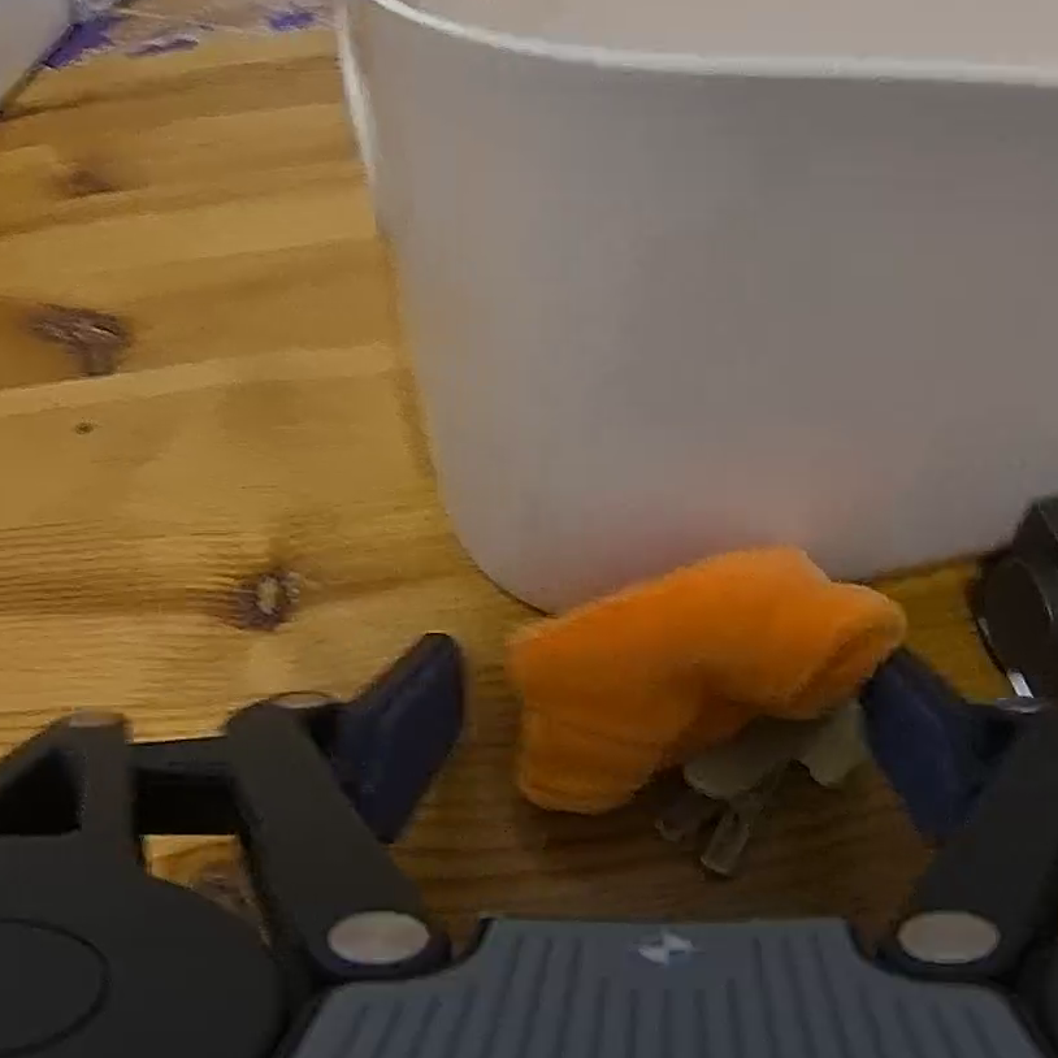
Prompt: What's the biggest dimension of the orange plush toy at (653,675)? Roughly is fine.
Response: 6 cm

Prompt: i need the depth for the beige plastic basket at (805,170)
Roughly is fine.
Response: 10 cm

